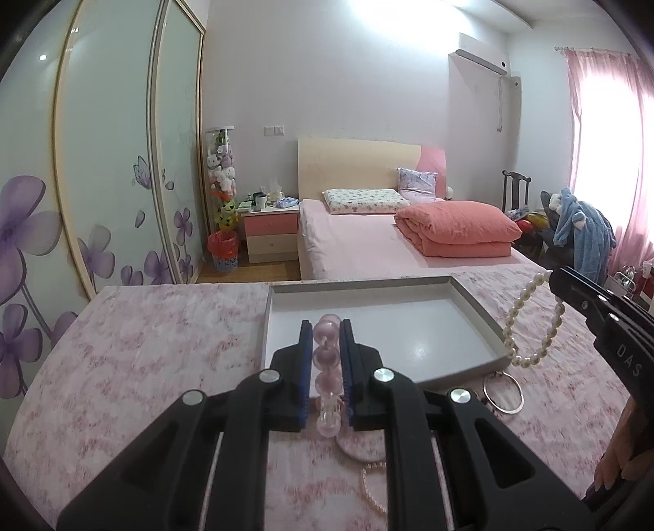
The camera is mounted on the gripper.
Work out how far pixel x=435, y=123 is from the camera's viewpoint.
about 2076 mm
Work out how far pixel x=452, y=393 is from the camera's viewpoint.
about 61 mm
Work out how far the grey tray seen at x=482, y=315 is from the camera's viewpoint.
about 334 mm
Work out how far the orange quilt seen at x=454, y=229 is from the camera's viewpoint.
about 1186 mm
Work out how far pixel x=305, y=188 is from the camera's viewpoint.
about 2140 mm
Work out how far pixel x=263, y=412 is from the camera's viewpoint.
about 60 mm
